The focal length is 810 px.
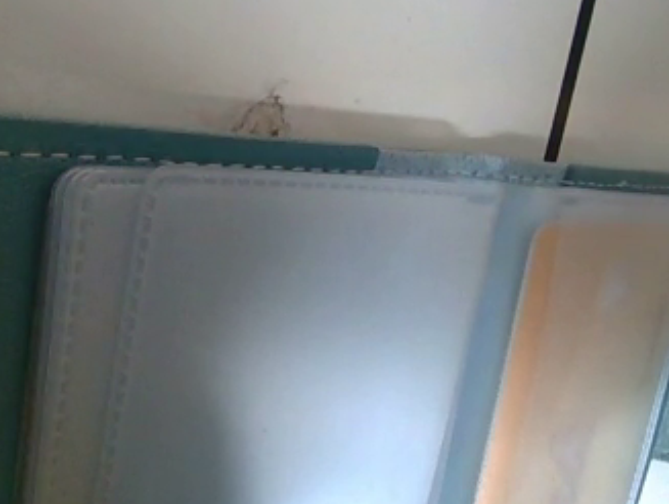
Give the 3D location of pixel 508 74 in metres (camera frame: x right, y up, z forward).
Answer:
(0.026, 0.027, 0.129)

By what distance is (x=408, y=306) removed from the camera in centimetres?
11.1

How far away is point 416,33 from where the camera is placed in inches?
4.45

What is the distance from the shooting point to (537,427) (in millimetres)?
142

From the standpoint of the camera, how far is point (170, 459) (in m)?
0.09

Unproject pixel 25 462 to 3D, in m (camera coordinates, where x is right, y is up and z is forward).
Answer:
(-0.032, -0.022, 0.080)

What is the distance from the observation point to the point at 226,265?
0.09 meters

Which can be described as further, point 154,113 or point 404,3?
point 404,3

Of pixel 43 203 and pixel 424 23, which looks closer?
pixel 43 203

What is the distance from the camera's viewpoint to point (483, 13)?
0.12 meters

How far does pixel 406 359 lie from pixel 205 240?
0.04m

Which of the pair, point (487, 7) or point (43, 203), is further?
point (487, 7)

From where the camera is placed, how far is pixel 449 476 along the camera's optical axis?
12.9 centimetres

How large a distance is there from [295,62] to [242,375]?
0.126ft

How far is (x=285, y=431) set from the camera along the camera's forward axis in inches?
4.01

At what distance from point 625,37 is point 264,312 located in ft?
0.30

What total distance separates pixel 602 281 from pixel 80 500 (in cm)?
9.6

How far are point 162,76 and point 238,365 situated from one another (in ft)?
0.11

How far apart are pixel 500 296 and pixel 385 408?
26mm

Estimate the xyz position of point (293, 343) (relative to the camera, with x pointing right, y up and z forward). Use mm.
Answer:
(-5, -11, 98)

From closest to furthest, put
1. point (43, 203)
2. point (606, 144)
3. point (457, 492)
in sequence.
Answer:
1. point (43, 203)
2. point (457, 492)
3. point (606, 144)

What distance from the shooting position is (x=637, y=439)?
0.17m

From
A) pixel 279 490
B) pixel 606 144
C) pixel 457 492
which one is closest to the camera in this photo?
pixel 279 490
